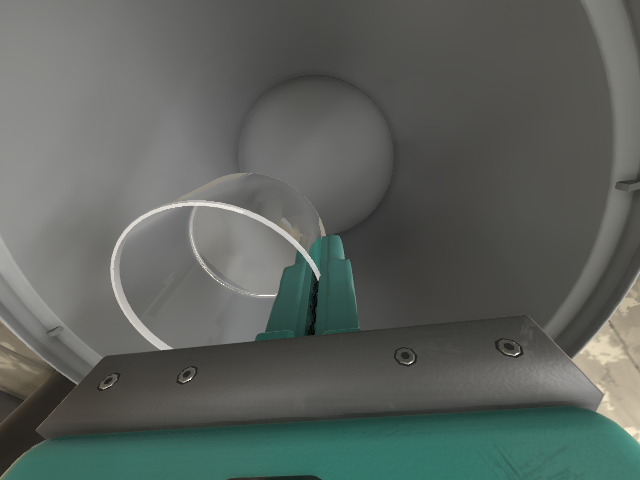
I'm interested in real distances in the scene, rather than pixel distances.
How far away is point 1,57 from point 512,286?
0.25 meters

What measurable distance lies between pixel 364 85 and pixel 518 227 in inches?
8.45

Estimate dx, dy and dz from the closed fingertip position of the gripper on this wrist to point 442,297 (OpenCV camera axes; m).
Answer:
(0.093, 0.037, 0.045)

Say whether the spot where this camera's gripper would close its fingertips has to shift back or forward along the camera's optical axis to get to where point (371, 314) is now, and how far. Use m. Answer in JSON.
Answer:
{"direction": "forward", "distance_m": 0.088}

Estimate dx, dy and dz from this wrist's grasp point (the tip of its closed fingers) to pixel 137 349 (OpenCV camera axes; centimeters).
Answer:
(-12.1, 6.5, 1.7)

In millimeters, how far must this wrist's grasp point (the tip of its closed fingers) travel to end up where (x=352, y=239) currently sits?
204

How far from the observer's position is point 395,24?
14.3 cm

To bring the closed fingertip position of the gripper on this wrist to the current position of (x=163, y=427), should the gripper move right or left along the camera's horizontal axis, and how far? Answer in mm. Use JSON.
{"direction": "left", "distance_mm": 33}

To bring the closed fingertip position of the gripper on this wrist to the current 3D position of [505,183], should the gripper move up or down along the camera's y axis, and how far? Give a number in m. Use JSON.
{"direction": "up", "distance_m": 0.039}

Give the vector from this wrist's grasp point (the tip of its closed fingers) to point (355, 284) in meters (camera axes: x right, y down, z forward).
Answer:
(0.037, 0.042, 0.129)

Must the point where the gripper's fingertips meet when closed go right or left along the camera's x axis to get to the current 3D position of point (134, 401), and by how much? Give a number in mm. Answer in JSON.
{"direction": "left", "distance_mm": 42}

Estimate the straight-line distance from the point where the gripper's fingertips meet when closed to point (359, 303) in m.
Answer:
0.13

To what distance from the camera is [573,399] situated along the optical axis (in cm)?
4.3

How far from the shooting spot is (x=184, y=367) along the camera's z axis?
6.3 cm

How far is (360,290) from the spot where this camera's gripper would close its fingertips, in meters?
0.13

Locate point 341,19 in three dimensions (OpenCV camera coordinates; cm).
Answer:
(1.3, -13.6, 15.9)

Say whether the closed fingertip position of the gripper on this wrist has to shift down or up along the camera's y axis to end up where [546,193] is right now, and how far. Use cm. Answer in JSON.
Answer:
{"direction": "up", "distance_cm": 2.9}

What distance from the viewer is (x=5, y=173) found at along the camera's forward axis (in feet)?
0.37

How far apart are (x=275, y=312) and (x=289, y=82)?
0.29 m

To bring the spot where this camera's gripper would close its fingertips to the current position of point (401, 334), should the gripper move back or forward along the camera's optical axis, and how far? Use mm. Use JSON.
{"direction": "back", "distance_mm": 92}
